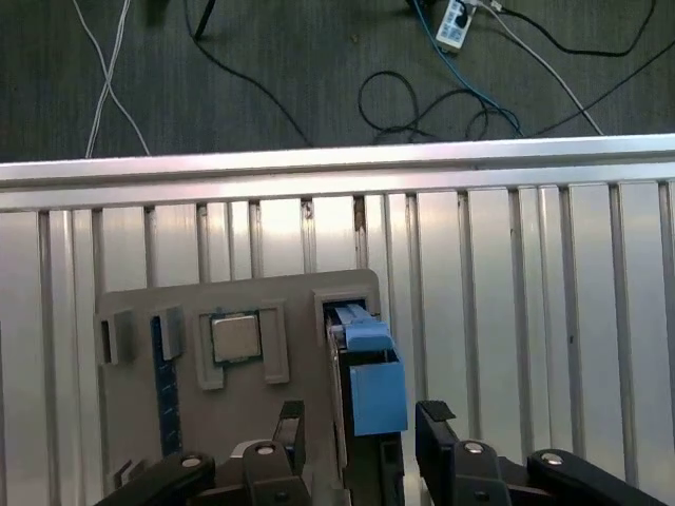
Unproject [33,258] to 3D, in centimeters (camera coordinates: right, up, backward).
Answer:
(-22.9, -0.1, -31.5)

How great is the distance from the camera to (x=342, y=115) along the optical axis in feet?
3.834

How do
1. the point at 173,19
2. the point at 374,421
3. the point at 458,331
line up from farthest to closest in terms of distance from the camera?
the point at 173,19, the point at 458,331, the point at 374,421

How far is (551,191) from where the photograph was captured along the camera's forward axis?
1.059ft

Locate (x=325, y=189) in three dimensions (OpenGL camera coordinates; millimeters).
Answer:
(-7, 52, -319)

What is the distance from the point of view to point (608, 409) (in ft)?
1.049

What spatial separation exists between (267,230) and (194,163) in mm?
75

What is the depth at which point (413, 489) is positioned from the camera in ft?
1.034

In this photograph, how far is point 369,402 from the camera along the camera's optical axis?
15.8 centimetres

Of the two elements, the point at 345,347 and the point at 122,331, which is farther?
the point at 122,331

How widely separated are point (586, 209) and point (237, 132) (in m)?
1.009

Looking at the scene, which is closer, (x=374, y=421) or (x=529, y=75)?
(x=374, y=421)

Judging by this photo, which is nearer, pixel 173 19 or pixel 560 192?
pixel 560 192

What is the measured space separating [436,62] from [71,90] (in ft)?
3.372

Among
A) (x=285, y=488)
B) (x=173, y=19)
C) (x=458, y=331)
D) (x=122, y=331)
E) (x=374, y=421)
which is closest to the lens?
(x=285, y=488)

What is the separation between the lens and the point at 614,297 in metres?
0.323

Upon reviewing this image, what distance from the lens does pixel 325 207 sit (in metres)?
0.320

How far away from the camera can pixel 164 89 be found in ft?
3.808

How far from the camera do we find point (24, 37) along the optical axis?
115.9 cm

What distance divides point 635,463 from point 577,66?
1218 millimetres

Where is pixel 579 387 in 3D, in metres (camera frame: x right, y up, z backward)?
(0.189, -0.100, -0.321)

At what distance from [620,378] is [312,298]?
0.248 meters

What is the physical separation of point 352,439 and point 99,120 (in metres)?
1.282
